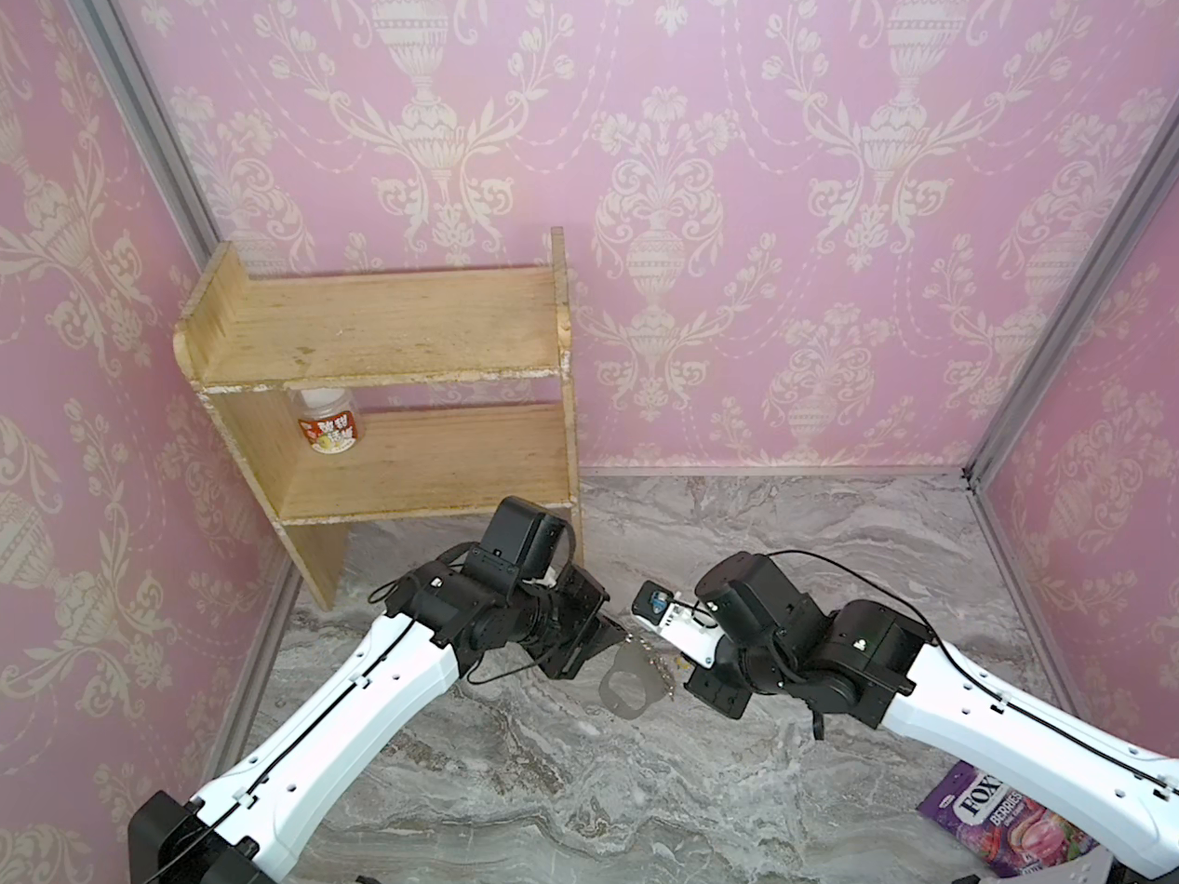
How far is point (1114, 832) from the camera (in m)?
0.431
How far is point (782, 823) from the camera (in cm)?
84.4
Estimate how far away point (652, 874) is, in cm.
80.8
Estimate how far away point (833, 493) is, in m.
1.208
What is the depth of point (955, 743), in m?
0.478
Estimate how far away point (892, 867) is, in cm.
81.4
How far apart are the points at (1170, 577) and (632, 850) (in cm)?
73.2
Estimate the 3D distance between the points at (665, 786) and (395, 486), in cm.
53.1
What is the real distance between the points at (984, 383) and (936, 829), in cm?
70.7
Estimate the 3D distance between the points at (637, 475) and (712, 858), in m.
0.655
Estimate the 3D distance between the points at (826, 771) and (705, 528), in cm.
43.5
